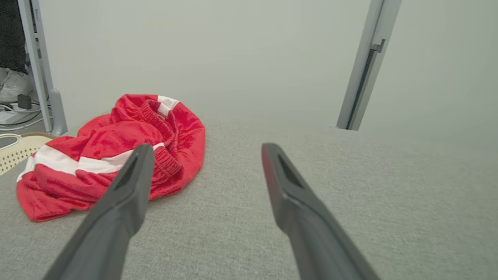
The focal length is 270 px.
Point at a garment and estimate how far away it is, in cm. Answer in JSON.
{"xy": [108, 158], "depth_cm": 31.4}
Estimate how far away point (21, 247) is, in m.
0.235
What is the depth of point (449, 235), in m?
0.260
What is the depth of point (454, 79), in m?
0.700
